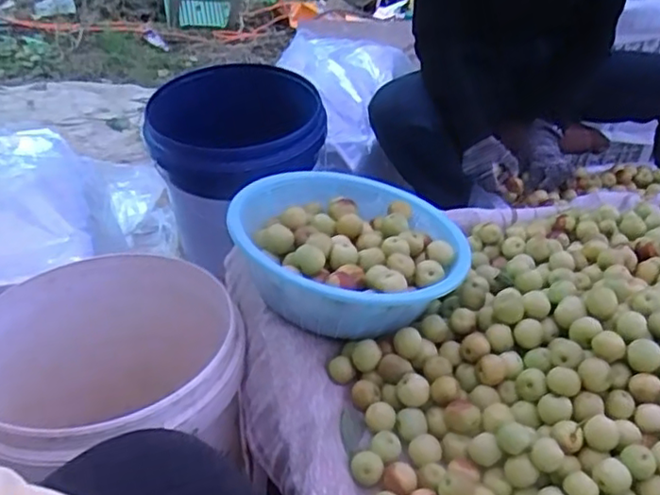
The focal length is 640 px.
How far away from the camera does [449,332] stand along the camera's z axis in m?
0.698

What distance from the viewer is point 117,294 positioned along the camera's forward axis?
2.793ft

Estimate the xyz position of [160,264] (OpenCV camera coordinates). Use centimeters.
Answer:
(-22.5, 2.3, 85.8)

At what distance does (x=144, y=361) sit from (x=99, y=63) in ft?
4.977

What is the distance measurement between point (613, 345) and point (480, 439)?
164 millimetres

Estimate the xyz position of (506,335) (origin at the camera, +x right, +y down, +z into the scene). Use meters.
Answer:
(0.188, 0.094, 0.679)

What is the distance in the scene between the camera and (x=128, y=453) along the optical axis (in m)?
0.471

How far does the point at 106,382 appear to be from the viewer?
855mm

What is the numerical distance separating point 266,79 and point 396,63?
17.60 inches

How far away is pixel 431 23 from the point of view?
1232 mm

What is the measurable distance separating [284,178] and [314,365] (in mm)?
263

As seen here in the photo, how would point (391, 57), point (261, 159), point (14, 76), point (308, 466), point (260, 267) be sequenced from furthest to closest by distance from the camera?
point (14, 76) > point (391, 57) > point (261, 159) > point (260, 267) > point (308, 466)

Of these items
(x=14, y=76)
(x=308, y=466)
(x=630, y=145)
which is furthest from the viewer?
(x=14, y=76)

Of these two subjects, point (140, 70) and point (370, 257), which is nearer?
point (370, 257)

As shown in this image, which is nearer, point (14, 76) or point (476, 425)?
point (476, 425)

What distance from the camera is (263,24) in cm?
253.7

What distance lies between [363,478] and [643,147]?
1.488 m

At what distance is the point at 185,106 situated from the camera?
121.4 centimetres

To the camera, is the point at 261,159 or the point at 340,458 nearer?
the point at 340,458

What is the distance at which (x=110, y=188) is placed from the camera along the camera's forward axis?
1.528 m

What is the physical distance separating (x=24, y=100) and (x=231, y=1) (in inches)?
38.73

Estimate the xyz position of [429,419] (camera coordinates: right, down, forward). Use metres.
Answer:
(0.099, 0.172, 0.636)

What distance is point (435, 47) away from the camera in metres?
1.254
